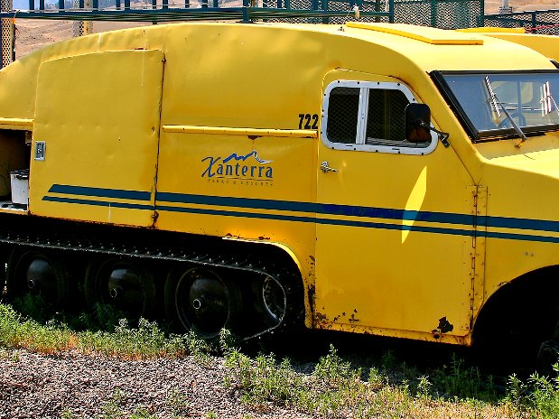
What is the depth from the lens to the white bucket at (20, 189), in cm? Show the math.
Edge pixels: (19, 169), (20, 205)
Real size parallel to the image plane ≈ 35.6 cm
Size in the image = √((20 - 19)² + (205 - 169)²) = 36 px
Focal length ≈ 1040 px
Distance = focal length · real size / size in the image = 1040 · 35.6 / 36 = 1028.4 cm
